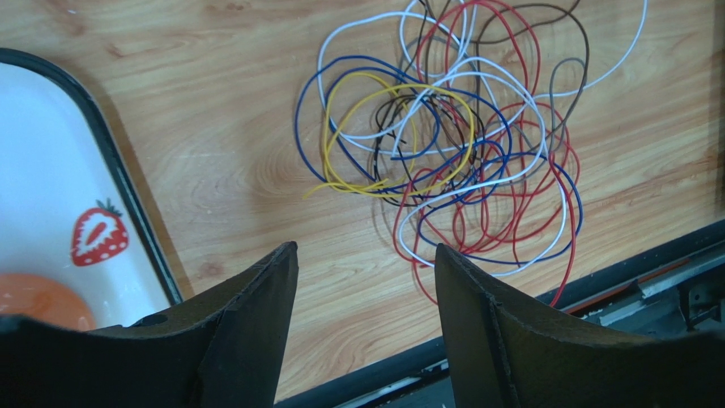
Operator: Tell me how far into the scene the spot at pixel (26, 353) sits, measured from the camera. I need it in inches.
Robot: 1.3 inches.
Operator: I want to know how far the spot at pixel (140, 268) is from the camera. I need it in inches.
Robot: 9.0 inches.
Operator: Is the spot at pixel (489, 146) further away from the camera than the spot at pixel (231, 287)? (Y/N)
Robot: Y.
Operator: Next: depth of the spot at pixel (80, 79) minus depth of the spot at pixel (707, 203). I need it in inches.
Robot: -6.2 inches.
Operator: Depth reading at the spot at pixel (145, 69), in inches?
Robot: 8.4 inches.
